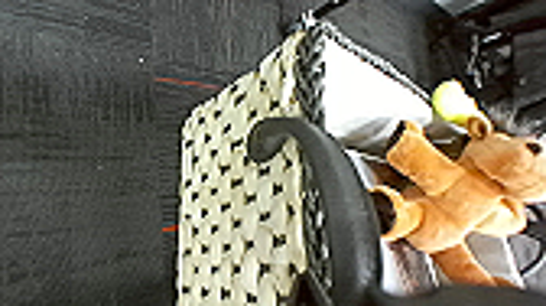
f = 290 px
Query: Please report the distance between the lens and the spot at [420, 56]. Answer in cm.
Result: 161.0 cm
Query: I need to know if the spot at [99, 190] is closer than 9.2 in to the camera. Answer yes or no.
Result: No
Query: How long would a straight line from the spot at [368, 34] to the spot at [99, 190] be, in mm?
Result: 1224 mm
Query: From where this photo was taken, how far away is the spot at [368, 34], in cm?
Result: 128.0 cm
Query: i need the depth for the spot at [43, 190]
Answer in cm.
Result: 48.2 cm
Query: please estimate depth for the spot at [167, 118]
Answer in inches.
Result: 25.6 in
